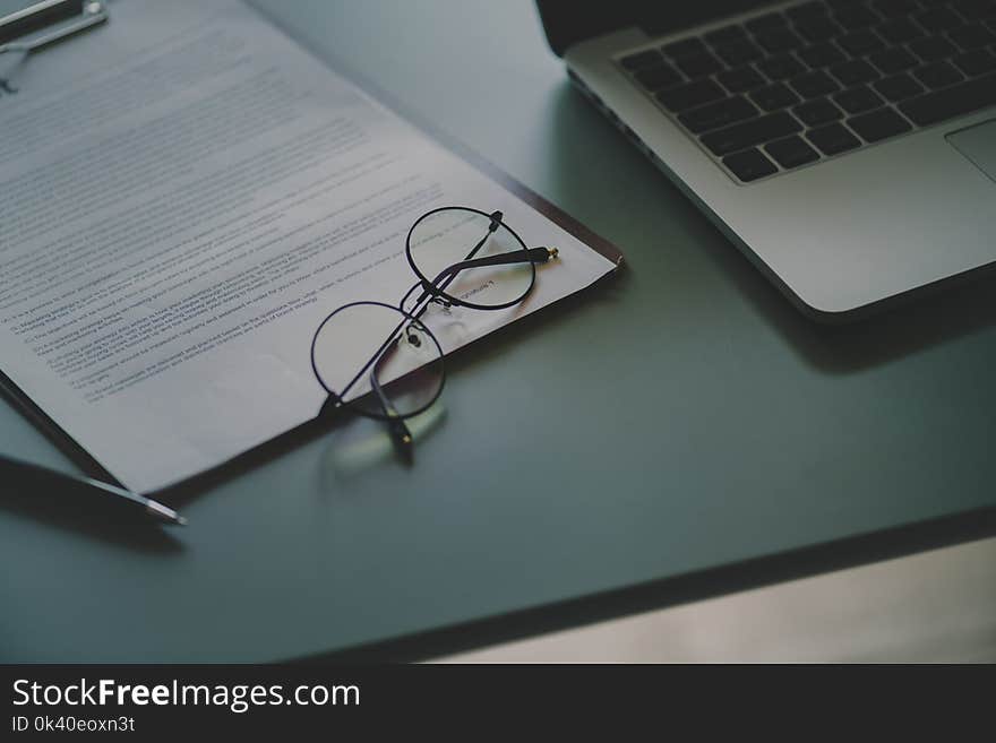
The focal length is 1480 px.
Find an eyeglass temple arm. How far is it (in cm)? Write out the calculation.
Location: (499, 261)
Opposite edges: (432, 282), (557, 250)
Span in pixels = √((557 - 432)² + (282 - 250)²) = 129 px
True span ≈ 5.1 cm
Depth = focal length × true span / span in pixels = 1480 × 5.1 / 129 = 58.5 cm
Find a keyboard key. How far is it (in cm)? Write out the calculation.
Location: (750, 134)
Opposite edges: (703, 144), (797, 121)
Span in pixels = √((797 - 703)² + (144 - 121)²) = 97 px
True span ≈ 4.0 cm
Depth = focal length × true span / span in pixels = 1480 × 4.0 / 97 = 61.0 cm
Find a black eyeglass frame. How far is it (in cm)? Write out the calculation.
Location: (420, 308)
Opposite edges: (325, 409), (508, 226)
Span in pixels = √((508 - 325)² + (409 - 226)²) = 259 px
True span ≈ 10.1 cm
Depth = focal length × true span / span in pixels = 1480 × 10.1 / 259 = 57.7 cm
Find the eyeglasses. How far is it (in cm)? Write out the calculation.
Location: (402, 336)
Opposite edges: (325, 411), (506, 225)
Span in pixels = √((506 - 325)² + (411 - 225)²) = 260 px
True span ≈ 10.0 cm
Depth = focal length × true span / span in pixels = 1480 × 10.0 / 260 = 56.9 cm
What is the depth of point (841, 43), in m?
0.66
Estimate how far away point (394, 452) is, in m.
0.54
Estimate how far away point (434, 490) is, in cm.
52.5
